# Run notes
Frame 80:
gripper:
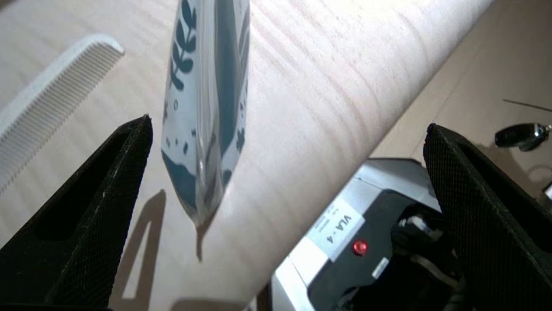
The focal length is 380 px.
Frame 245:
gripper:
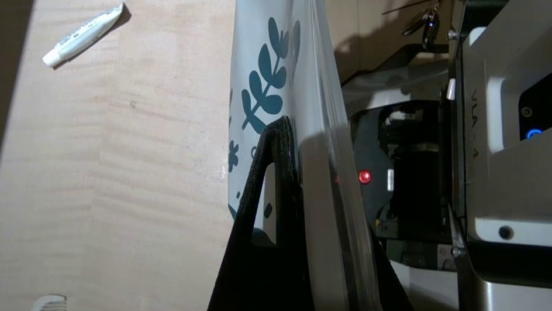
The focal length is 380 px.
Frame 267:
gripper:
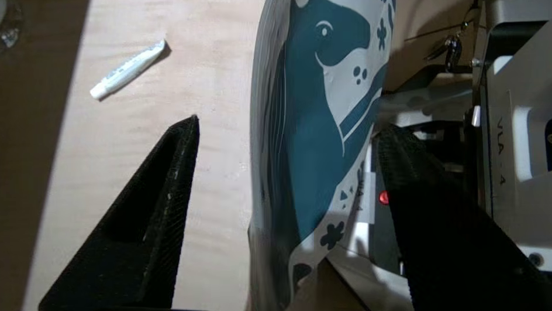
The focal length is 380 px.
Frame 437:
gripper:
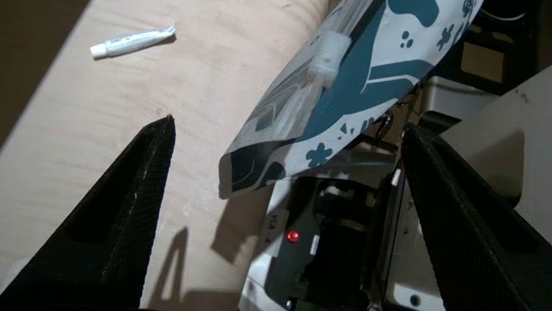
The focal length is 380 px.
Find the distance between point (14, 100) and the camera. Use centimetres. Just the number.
28.9
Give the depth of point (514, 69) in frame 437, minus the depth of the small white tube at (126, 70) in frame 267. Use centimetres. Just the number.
22.7
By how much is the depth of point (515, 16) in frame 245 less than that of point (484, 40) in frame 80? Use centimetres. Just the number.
93.4
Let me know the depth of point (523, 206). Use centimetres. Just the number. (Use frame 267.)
30.4
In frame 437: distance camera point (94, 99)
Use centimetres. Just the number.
30.2
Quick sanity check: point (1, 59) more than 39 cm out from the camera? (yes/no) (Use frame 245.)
No
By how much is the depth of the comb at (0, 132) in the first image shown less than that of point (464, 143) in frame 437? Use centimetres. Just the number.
17.7
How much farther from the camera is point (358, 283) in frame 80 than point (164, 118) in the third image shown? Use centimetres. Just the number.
39.3
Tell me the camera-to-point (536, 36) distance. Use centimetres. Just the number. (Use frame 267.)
28.9
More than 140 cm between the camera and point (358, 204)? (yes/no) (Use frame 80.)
No
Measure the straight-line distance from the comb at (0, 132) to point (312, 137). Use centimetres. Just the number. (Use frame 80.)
15.6
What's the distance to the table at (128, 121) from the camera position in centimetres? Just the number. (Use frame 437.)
30.2
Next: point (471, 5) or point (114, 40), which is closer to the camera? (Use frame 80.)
point (114, 40)
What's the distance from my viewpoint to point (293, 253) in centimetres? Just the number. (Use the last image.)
80.6
